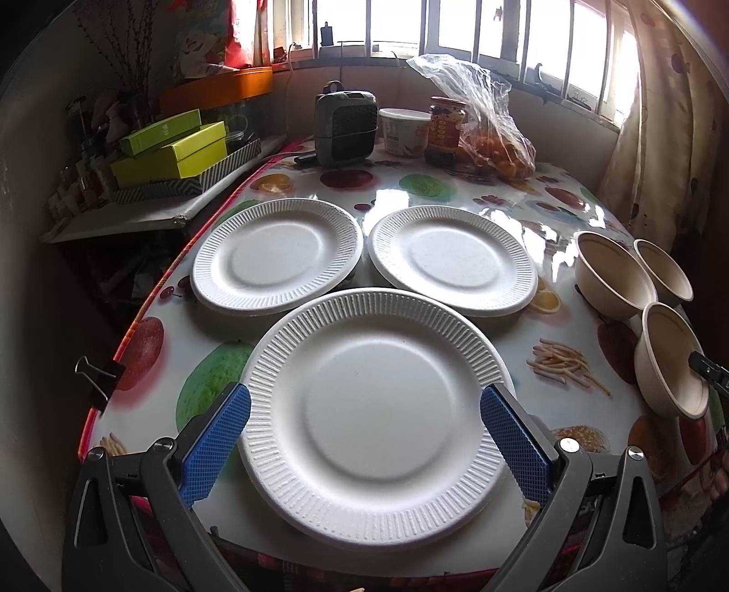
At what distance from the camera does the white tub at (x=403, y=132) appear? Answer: About 461 millimeters.
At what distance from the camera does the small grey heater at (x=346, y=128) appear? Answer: About 388 millimeters.
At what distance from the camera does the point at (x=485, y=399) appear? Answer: About 103 millimeters.
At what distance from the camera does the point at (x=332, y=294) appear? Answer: About 206 millimeters.
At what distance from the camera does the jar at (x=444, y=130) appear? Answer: About 415 millimeters.
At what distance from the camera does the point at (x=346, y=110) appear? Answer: About 364 millimeters.
